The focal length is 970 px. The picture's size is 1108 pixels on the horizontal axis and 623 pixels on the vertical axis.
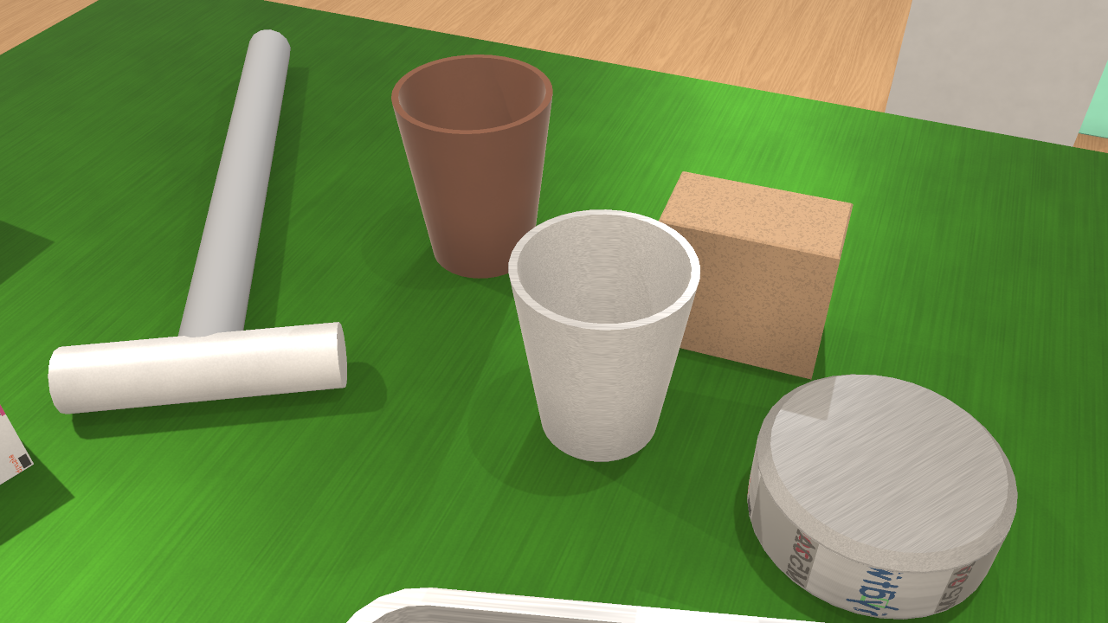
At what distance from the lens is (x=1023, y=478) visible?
36.1cm

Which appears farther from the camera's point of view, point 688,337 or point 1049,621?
point 688,337

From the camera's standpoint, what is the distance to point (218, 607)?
0.32 metres

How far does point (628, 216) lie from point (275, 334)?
14.8cm

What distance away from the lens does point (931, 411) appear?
340 mm

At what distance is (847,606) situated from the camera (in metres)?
0.32

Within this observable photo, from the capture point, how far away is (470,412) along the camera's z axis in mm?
388

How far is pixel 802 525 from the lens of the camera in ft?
1.01

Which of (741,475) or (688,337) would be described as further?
(688,337)

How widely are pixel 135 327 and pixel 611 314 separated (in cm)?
21.3

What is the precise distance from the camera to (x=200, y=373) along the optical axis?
377mm

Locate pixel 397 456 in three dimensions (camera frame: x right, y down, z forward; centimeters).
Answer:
(-6.0, 5.6, 37.2)

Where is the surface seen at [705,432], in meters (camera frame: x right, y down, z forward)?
(0.059, 0.047, 0.379)

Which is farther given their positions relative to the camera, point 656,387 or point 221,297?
point 221,297

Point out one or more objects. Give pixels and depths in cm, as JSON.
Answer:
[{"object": "hammer", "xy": [215, 290], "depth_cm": 40.7}]

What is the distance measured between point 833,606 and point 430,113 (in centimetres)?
26.9

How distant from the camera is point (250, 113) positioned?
1.696 ft

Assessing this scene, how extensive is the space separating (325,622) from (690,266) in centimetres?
17.1
